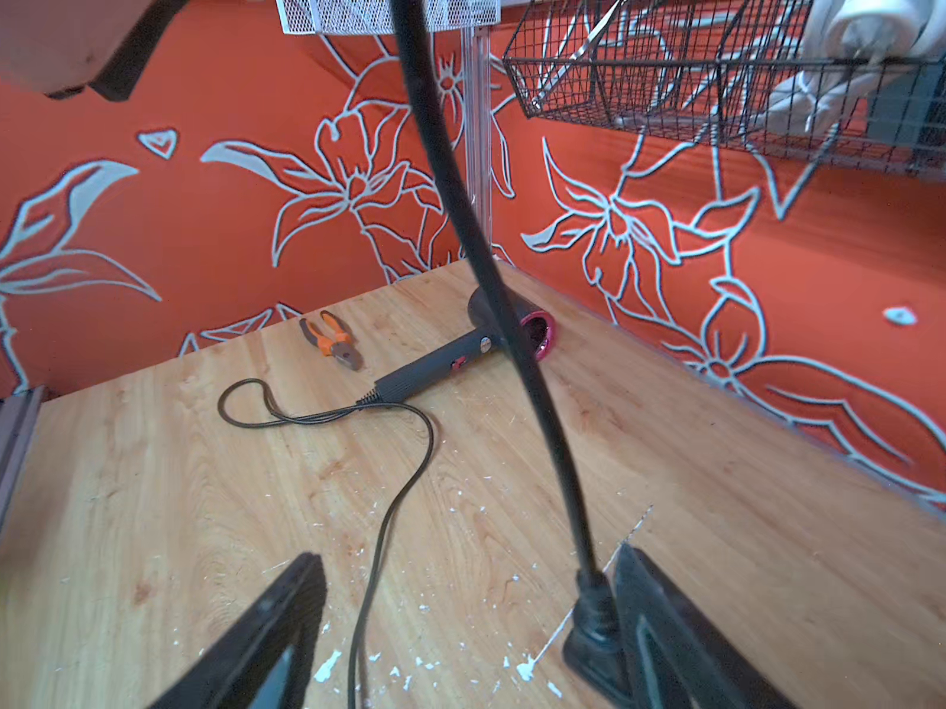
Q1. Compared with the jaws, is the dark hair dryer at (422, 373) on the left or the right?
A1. Left

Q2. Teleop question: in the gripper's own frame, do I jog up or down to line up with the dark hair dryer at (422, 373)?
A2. Down

